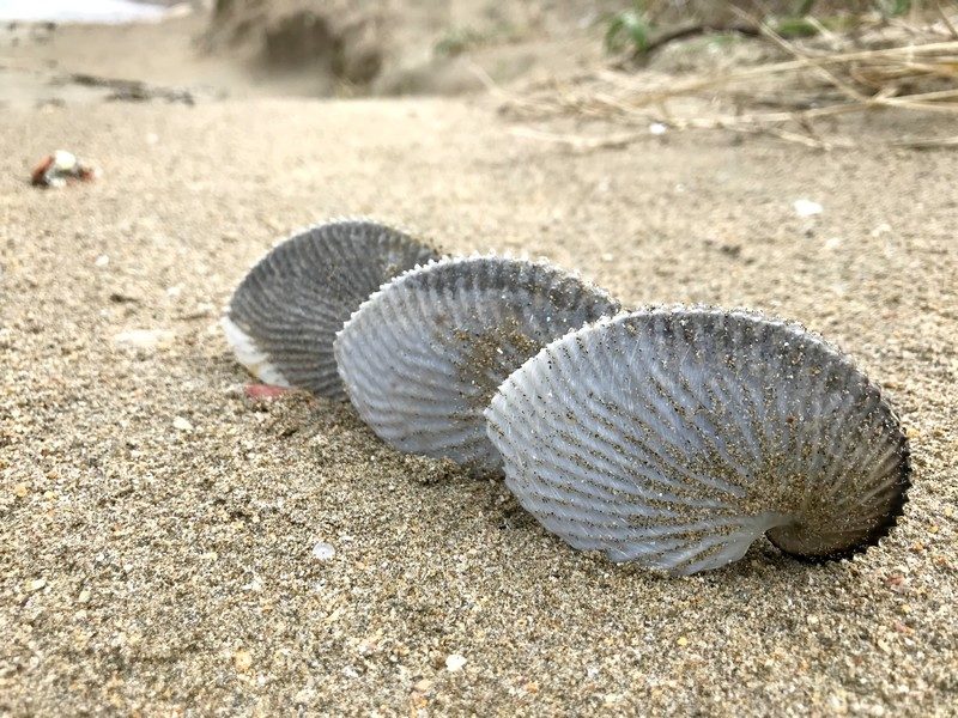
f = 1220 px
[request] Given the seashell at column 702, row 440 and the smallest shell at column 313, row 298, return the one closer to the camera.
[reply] the seashell
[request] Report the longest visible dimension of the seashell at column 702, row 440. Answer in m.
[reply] 0.070 m
